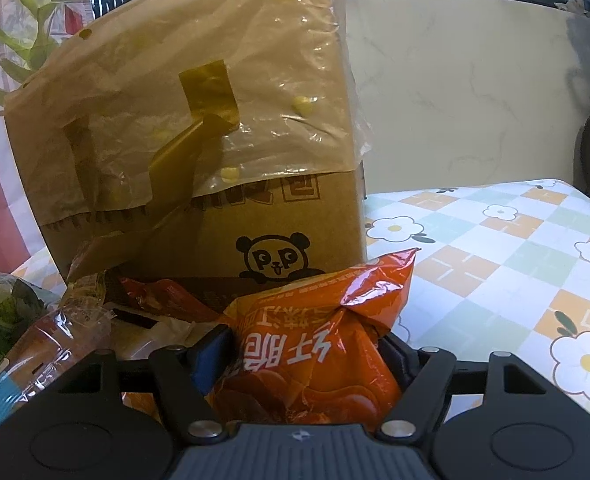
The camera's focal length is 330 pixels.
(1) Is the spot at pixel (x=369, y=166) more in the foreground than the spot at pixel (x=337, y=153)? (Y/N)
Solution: N
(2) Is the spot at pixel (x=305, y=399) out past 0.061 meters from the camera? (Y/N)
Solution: Y
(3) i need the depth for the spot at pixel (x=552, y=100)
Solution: 1.059 meters
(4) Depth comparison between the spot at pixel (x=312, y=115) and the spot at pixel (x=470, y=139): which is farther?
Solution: The spot at pixel (x=470, y=139)
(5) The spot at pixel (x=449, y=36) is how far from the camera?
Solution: 1.063 meters
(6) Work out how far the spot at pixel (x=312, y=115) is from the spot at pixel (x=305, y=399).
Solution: 0.130 meters
